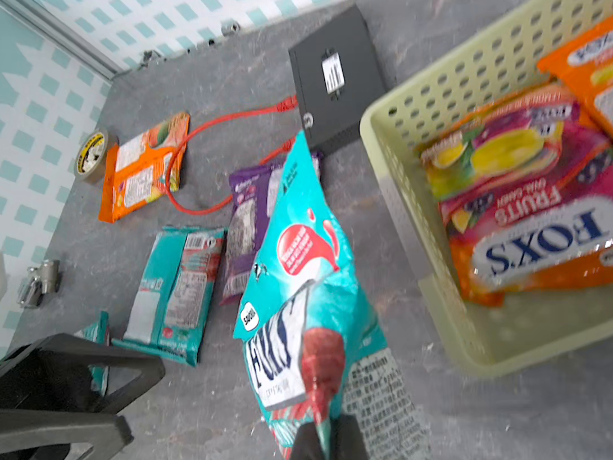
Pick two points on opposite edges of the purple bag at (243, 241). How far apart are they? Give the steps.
Actual span ≈ 15.4 cm
Edge pixels: (233, 301), (257, 166)
Span in pixels = √((257 - 233)² + (301 - 166)²) = 137 px
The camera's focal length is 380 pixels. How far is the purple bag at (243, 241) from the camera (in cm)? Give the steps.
Distance = focal length · actual span / span in pixels = 380 · 15.4 / 137 = 42.7 cm
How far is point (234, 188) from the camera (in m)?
0.477
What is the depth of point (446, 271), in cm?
29.8
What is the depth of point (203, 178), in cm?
53.9
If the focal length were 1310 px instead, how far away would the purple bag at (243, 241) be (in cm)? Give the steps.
Distance = focal length · actual span / span in pixels = 1310 · 15.4 / 137 = 147.3 cm
